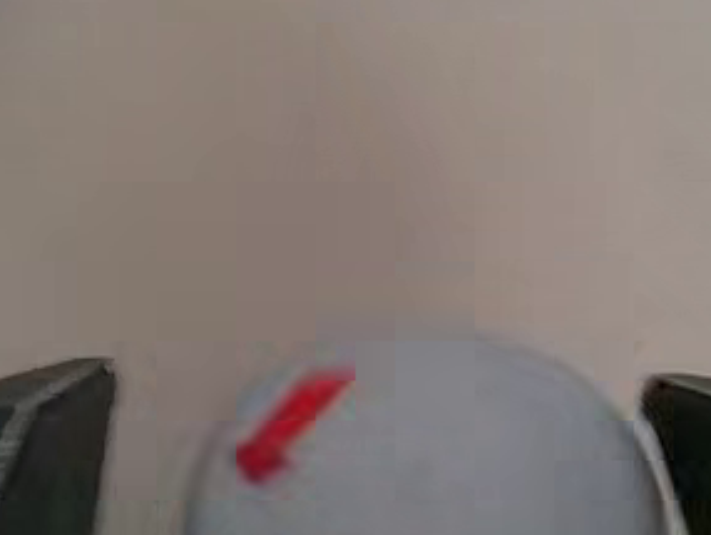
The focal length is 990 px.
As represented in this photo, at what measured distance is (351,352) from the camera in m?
0.096

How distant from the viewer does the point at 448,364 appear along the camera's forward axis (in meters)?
0.095

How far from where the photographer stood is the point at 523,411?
0.304 ft

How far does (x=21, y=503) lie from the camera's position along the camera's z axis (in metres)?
0.069

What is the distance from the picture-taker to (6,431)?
7.2 centimetres

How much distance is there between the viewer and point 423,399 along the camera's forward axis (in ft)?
0.305

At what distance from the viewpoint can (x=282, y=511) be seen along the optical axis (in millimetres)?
86

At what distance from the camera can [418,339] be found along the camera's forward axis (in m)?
0.097
